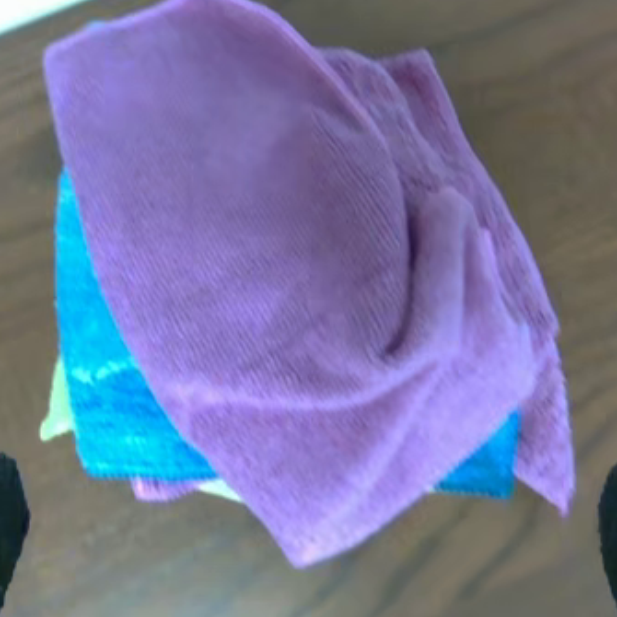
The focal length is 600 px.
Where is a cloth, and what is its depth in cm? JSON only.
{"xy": [317, 271], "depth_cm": 21.3}
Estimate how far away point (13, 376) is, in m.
0.282
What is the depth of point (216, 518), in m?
0.265
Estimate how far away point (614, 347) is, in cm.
27.3
